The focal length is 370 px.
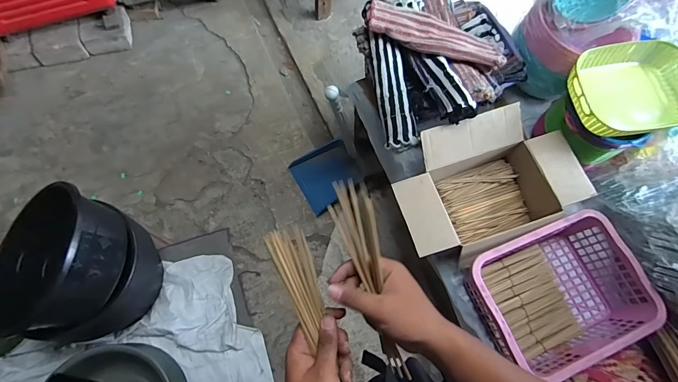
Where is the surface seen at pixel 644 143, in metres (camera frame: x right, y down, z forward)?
(0.782, -0.121, 0.964)

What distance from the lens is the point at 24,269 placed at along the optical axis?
3.365 ft

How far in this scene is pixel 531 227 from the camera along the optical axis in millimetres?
974

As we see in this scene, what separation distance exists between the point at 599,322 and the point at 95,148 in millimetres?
1842

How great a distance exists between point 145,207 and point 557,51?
1.480 metres

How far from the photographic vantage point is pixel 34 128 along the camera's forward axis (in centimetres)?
152.6

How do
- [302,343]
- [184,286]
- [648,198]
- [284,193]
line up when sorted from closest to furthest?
[302,343], [648,198], [184,286], [284,193]

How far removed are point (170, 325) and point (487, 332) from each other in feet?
3.247

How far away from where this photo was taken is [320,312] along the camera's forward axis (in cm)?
41.3

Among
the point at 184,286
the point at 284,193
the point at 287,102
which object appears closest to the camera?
the point at 184,286

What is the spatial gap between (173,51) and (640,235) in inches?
74.90

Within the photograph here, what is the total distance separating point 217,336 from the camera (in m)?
1.237

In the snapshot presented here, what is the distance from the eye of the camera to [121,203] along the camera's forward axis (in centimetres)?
141.6

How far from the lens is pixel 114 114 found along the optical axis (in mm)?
1577

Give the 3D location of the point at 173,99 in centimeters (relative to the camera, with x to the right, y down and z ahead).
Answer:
(-74.0, -40.4, 163.5)

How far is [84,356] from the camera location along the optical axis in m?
1.054

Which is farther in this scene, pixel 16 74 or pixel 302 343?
pixel 16 74

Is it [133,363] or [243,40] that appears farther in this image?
[243,40]

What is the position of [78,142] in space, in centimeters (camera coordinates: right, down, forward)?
(-107.4, -19.9, 149.8)

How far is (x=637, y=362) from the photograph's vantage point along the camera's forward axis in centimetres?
88.1

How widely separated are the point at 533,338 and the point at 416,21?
2.860ft

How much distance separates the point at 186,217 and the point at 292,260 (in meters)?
1.156

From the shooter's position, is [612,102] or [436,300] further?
[436,300]
